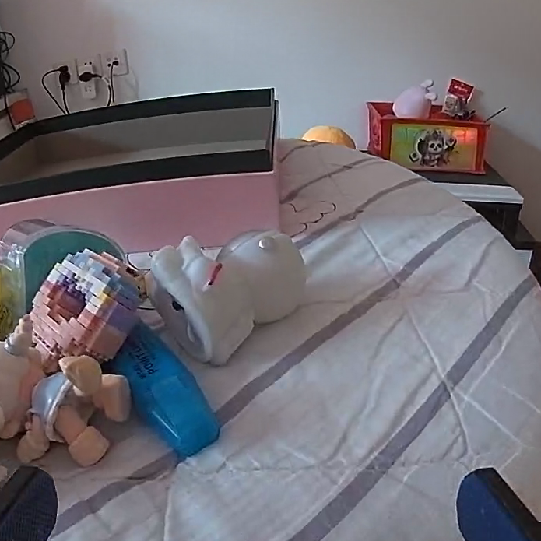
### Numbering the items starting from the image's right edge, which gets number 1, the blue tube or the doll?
The blue tube

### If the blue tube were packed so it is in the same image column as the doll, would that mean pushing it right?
No

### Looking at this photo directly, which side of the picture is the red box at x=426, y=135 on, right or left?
Right

